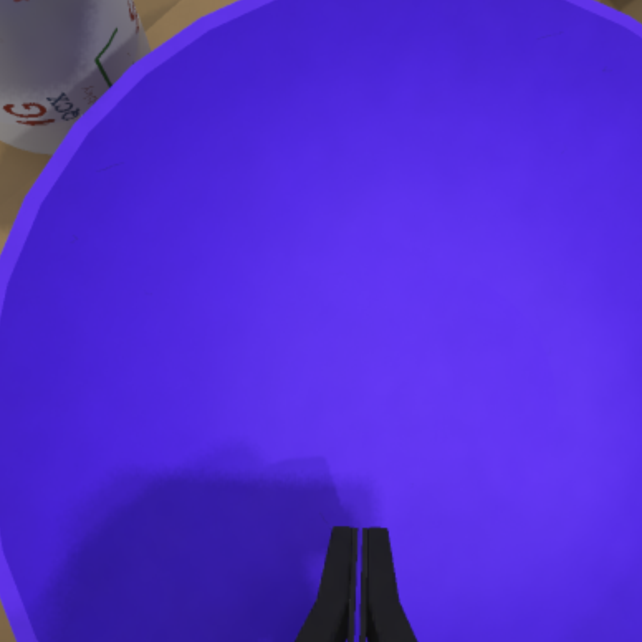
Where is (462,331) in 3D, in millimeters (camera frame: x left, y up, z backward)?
(-41, -3, -151)

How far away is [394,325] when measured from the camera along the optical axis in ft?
0.493

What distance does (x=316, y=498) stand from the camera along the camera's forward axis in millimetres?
140

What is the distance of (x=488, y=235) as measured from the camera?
0.508 ft

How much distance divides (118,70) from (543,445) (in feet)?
0.492

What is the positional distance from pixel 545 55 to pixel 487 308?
6.5 cm

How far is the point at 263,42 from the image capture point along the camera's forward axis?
121 mm

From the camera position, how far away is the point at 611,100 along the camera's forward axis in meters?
0.132

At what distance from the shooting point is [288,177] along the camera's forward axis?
142mm

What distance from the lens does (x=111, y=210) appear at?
118 millimetres

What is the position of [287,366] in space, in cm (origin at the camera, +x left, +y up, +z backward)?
(0.9, -1.3, -14.6)

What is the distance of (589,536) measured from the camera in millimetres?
137
